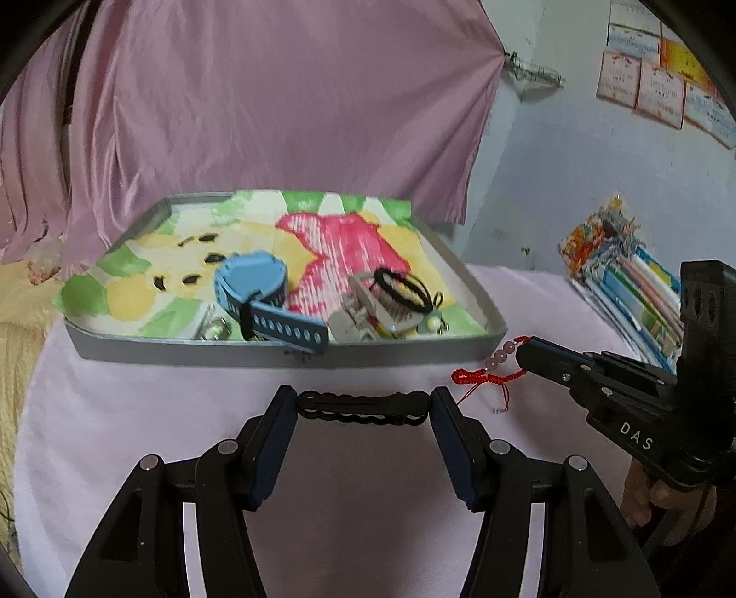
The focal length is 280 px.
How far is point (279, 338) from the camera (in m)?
0.149
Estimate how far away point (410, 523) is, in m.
0.124
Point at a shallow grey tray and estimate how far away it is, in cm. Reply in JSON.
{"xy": [285, 357], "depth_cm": 16.7}
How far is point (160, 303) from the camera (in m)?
0.191
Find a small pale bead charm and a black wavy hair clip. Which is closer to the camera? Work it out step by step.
Small pale bead charm: at (431, 324), depth ≈ 22.4 cm
Black wavy hair clip: at (364, 407), depth ≈ 11.5 cm
Compare the depths: 11.5 < 22.4
Closer to the camera: black wavy hair clip
